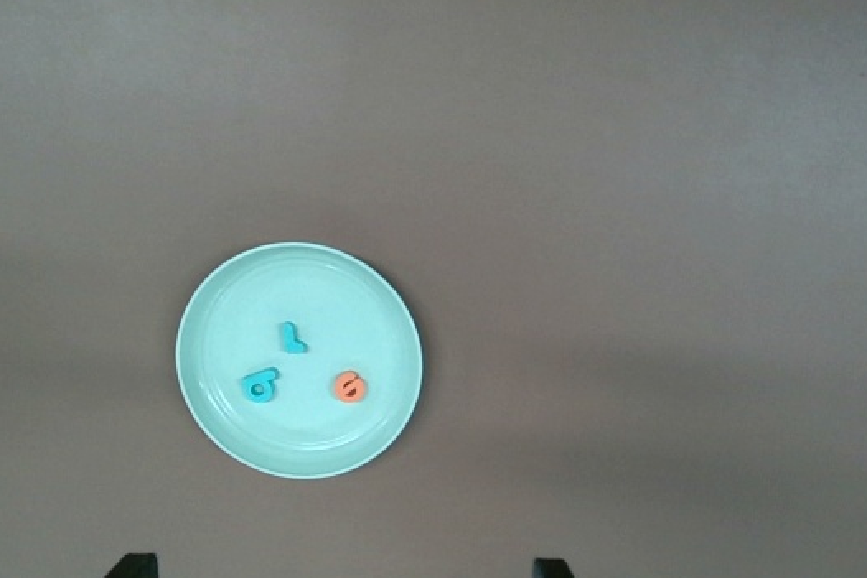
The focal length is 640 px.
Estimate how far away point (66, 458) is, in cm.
57.0
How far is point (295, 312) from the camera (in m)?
0.52
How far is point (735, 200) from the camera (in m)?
0.49
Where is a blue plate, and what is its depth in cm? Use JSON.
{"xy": [287, 321], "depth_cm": 52.1}
